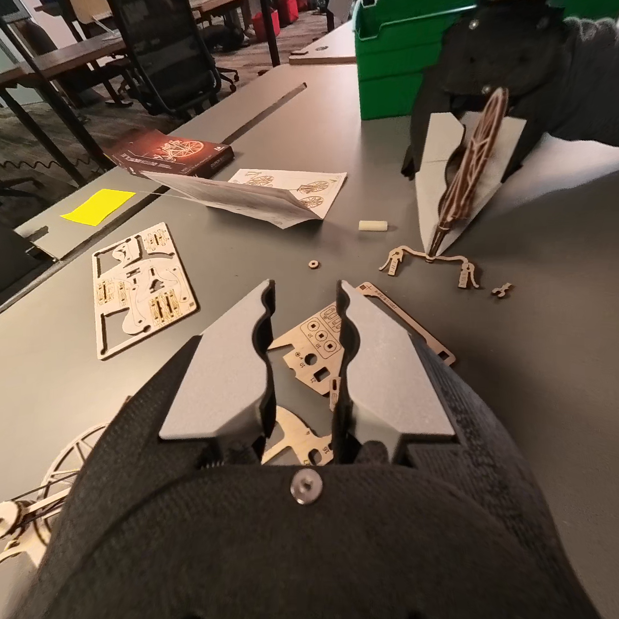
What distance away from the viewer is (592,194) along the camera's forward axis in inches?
9.48

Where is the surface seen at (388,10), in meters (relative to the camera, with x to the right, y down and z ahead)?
(0.132, -0.499, 0.434)

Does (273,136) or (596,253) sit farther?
(273,136)

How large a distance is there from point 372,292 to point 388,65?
338 mm

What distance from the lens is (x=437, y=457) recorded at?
0.192 ft

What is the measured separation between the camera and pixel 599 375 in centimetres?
15.7

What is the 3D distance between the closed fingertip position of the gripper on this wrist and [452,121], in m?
0.165

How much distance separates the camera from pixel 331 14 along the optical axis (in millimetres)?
3330

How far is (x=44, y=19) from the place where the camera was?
3569 mm

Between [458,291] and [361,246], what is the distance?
9.5 cm

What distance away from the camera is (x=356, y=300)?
0.115m

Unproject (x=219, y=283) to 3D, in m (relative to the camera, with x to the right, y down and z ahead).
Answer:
(-0.088, -0.025, 0.253)

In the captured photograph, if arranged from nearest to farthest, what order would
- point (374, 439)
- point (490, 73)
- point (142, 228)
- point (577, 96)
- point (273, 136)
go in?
point (374, 439) → point (490, 73) → point (577, 96) → point (142, 228) → point (273, 136)

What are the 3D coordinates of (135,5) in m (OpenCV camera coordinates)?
(-0.896, -1.565, 1.338)

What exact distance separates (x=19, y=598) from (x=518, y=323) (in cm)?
33.8

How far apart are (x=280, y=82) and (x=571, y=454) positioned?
76.2 centimetres

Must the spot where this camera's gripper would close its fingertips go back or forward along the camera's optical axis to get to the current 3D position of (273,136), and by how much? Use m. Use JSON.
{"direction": "forward", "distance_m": 0.274}

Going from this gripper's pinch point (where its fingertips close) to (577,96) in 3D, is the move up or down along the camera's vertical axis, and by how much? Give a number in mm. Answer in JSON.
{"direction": "up", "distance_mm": 153}

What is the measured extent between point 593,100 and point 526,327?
0.634 ft

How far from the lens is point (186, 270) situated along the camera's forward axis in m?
0.272

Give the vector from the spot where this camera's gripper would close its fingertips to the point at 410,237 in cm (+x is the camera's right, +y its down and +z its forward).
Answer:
(9.5, -5.3, 9.4)

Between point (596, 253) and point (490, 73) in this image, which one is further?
point (596, 253)

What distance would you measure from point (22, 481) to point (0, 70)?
2335 millimetres

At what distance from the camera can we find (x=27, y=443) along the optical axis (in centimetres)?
19.0

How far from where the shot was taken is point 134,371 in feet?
0.692

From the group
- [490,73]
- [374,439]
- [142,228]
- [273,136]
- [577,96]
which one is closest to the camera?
[374,439]

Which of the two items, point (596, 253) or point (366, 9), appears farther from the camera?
point (366, 9)
